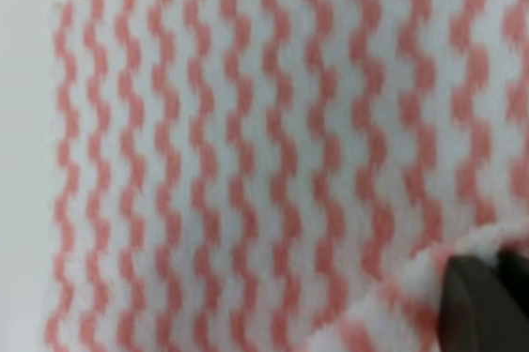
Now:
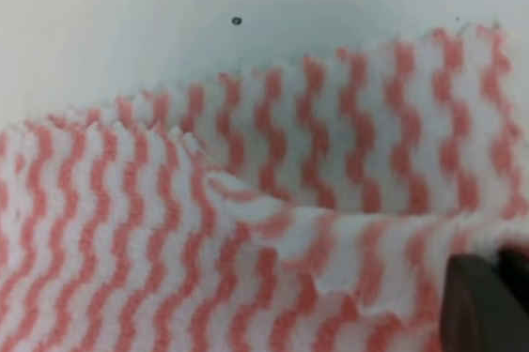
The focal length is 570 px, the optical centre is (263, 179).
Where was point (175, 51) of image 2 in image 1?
out of view
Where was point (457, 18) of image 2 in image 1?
out of view
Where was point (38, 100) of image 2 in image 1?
out of view
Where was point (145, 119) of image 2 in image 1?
out of view
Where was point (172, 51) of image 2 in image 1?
out of view
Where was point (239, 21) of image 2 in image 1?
out of view
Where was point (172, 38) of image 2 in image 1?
out of view
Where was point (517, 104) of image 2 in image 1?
out of view
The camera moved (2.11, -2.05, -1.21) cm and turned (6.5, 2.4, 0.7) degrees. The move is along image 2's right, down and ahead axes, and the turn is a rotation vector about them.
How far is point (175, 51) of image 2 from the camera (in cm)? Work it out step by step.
Same point in image 1: out of view, so can't triangulate
Estimated depth ≈ 22.0 cm
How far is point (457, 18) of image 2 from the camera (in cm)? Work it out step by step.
Same point in image 1: out of view, so can't triangulate
Estimated depth ≈ 18.8 cm
